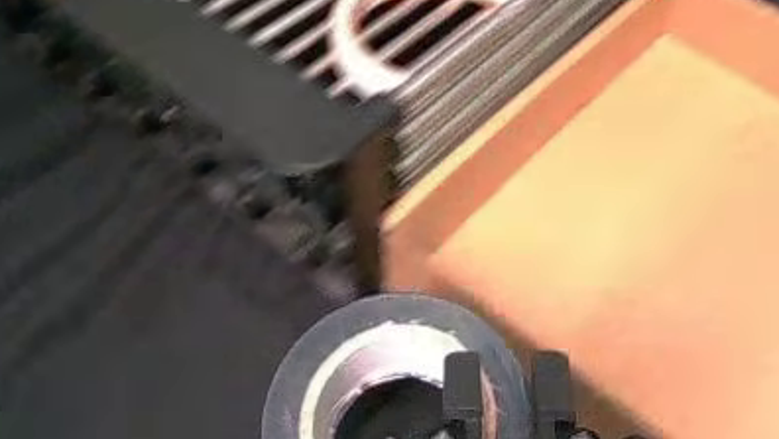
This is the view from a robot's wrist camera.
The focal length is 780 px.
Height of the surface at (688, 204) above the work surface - 0.0 in
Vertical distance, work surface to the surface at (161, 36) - 3.4 in
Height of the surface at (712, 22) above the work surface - 0.8 in
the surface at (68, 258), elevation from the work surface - 0.0 in
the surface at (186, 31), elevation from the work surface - 3.4 in
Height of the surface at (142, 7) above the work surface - 3.4 in
